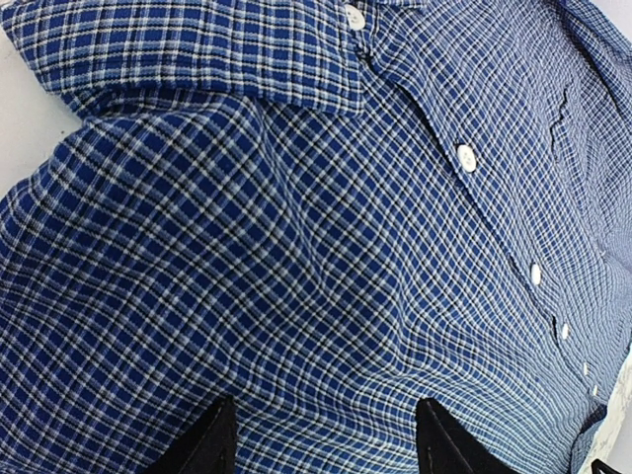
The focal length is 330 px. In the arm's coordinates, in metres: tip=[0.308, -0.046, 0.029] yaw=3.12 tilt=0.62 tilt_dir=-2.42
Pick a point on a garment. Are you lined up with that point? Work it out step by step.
Garment: at (326, 212)
Where the gripper would land, going straight down: (297, 390)
Gap right in the image ≈ 0.014 m
Gap up in the image ≈ 0.063 m
Image right, in the arm's axes = (cos(yaw), sin(yaw)) = (cos(3.12), sin(3.12)) = (-1.000, 0.022)
Image up, in the arm's axes = (-sin(yaw), cos(yaw)) = (-0.022, -1.000)
Move = gap right × image right + gap up × image up = 0.014 × (-1.000, 0.022) + 0.063 × (-0.022, -1.000) = (-0.015, -0.063) m
New position = tip + move = (0.308, -0.046) + (-0.015, -0.063) = (0.293, -0.109) m
Distance to move = √((-0.015)² + (-0.063)²) = 0.065 m
Lined up (within 0.02 m)? 0.065 ≥ 0.02, so no
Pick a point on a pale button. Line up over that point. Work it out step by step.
Pale button: at (464, 152)
Where the gripper would land, going straight down: (297, 390)
Gap right in the image ≈ 0.089 m
Gap up in the image ≈ 0.094 m
Image right, in the arm's axes = (cos(yaw), sin(yaw)) = (cos(3.12), sin(3.12)) = (-1.000, 0.022)
Image up, in the arm's axes = (-sin(yaw), cos(yaw)) = (-0.022, -1.000)
Move = gap right × image right + gap up × image up = 0.089 × (-1.000, 0.022) + 0.094 × (-0.022, -1.000) = (-0.091, -0.092) m
New position = tip + move = (0.308, -0.046) + (-0.091, -0.092) = (0.217, -0.138) m
Distance to move = √((-0.091)² + (-0.092)²) = 0.129 m
Lined up before moving (within 0.02 m)? 0.129 ≥ 0.02, so no
